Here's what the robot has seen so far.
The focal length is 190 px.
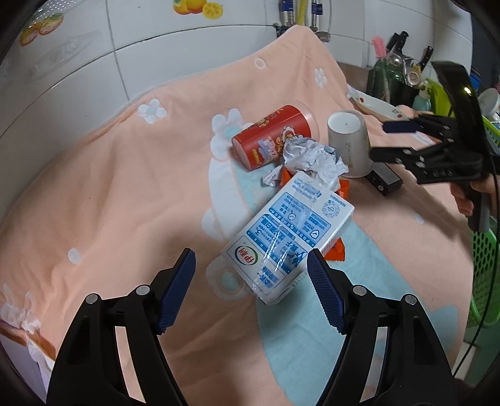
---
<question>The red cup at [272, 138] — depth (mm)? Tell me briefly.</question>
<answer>Depth: 254 mm.</answer>
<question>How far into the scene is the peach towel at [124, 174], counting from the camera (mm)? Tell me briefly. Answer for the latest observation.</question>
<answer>Looks like 202 mm.</answer>
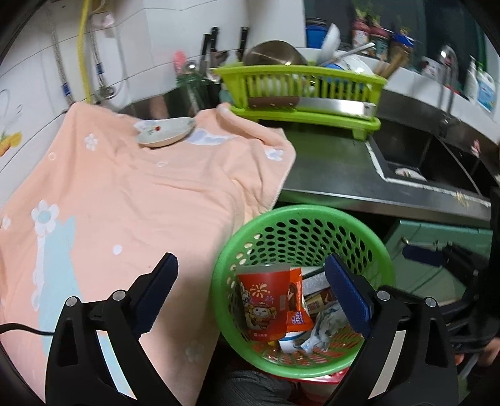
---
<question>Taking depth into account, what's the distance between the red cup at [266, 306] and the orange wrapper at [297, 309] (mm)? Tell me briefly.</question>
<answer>Close to 67 mm.</answer>
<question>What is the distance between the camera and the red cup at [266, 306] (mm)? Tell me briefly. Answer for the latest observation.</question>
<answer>229 mm or so.</answer>
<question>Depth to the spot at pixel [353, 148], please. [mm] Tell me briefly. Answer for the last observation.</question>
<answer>Maybe 404 mm.</answer>
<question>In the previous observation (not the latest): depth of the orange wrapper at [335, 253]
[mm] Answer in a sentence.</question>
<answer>I'd estimate 175 mm.</answer>
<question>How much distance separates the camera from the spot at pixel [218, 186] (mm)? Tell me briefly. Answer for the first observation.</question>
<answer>About 274 mm.</answer>
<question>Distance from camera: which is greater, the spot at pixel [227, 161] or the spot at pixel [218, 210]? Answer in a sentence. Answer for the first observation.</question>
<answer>The spot at pixel [227, 161] is further away.</answer>
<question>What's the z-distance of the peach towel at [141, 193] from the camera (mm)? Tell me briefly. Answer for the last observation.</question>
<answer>Roughly 330 mm.</answer>
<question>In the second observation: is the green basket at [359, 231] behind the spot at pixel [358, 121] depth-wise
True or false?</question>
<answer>False.</answer>
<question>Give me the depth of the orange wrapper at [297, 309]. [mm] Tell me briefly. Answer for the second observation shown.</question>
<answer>Around 261 mm.</answer>
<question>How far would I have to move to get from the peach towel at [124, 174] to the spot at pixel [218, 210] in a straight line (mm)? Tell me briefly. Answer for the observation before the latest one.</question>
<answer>Around 132 mm.</answer>
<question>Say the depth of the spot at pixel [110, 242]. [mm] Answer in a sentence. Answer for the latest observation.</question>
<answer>Its depth is about 255 mm.</answer>
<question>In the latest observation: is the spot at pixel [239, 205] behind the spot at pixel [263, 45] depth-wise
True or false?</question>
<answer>False.</answer>
